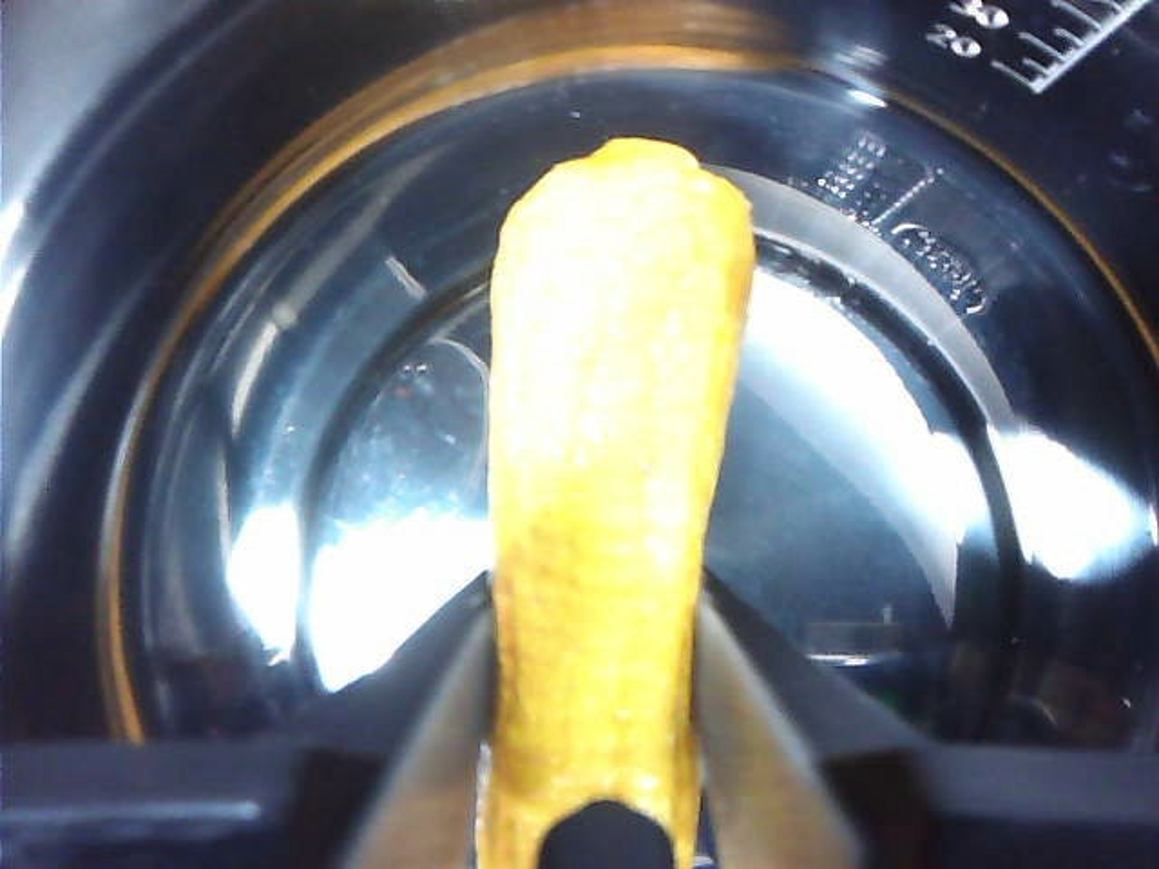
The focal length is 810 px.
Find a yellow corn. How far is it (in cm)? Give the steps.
Location: (622, 279)
Endpoints: (609, 796), (625, 139)
Apparent size = sqrt((625 - 609)^2 + (796 - 139)^2) = 657 px
True size: about 9.0 cm
Distance from the camera = focal length * true size / apparent size = 810 * 9.0 / 657 = 11.1 cm
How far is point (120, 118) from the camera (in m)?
0.105
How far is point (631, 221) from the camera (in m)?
0.108
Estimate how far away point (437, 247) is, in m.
0.155
